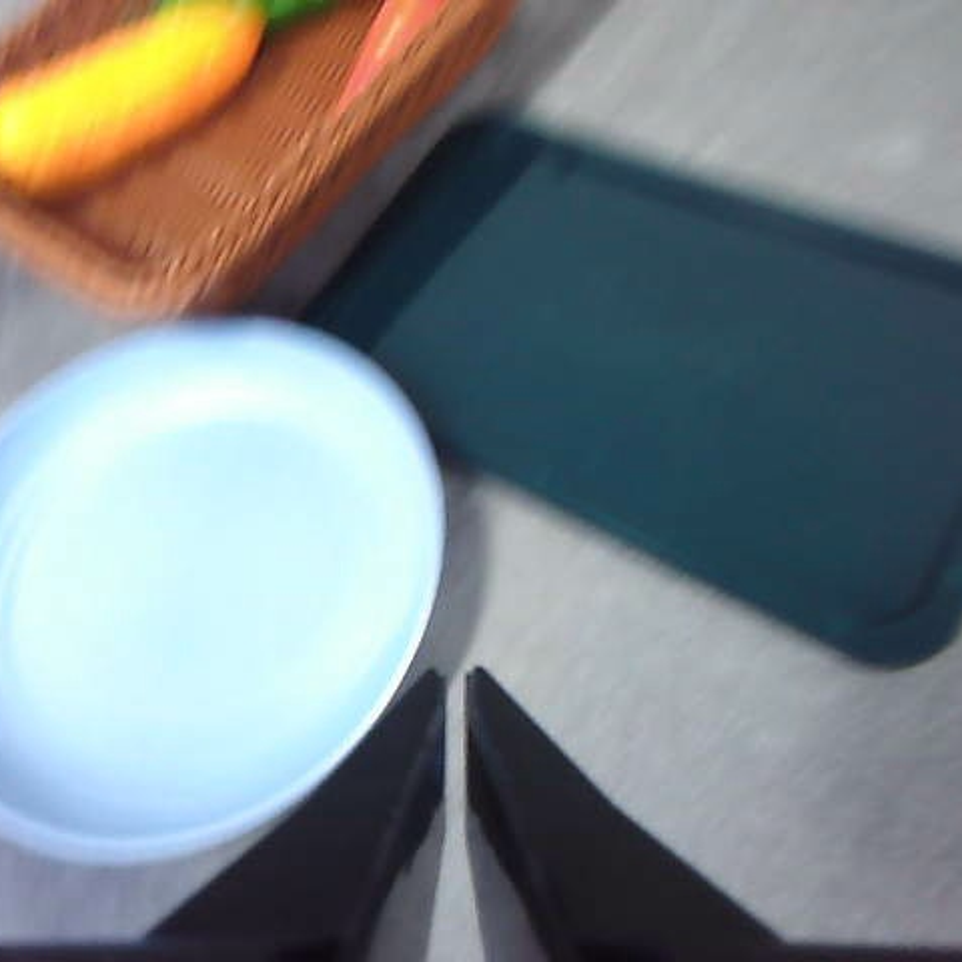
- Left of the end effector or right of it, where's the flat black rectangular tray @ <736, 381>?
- Right.
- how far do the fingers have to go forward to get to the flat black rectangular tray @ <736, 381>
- Around 22.2 centimetres.
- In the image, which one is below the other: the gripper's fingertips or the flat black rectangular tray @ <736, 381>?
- The gripper's fingertips.
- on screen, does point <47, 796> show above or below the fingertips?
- Below.
